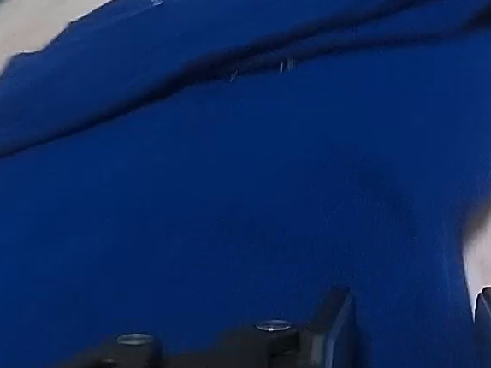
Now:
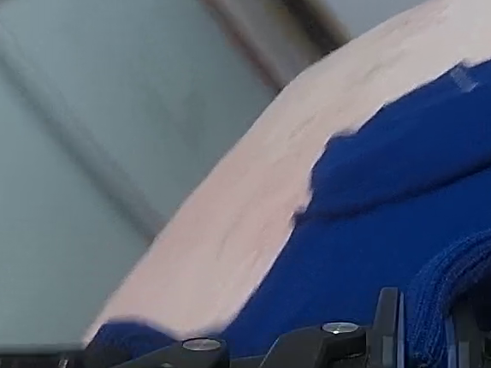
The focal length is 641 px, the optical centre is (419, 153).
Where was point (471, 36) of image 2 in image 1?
out of view
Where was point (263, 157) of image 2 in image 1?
out of view
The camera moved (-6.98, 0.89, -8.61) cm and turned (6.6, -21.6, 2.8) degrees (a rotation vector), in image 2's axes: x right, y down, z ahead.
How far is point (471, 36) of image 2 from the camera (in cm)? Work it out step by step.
In image 1: out of view, so can't triangulate
Estimated depth ≈ 73.3 cm
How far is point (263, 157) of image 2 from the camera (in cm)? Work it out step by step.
In image 1: out of view, so can't triangulate
Estimated depth ≈ 86.0 cm
